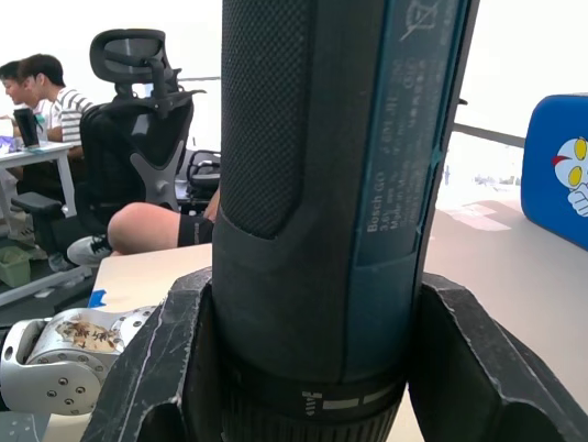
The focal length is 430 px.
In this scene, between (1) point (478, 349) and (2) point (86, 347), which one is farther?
(2) point (86, 347)

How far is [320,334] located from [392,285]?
0.01 m

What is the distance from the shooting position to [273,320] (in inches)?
2.58

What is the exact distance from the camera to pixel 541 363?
0.06 meters

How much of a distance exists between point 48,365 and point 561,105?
665mm

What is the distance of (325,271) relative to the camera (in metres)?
0.06

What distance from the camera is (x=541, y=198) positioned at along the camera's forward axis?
25.68 inches

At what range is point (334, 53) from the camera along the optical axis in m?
0.05

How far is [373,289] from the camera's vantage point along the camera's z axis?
6.3 centimetres

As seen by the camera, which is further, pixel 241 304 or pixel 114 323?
pixel 114 323

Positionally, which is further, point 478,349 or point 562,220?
point 562,220

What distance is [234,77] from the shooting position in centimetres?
6.0

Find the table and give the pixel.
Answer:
[44, 150]

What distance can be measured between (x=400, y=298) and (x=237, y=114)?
37mm

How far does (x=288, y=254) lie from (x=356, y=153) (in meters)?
0.02

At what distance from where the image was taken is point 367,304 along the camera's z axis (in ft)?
0.21

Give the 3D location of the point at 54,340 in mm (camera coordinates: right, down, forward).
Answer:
(-147, 73, 256)

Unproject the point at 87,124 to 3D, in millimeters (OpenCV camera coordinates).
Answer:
(-646, -301, 1324)
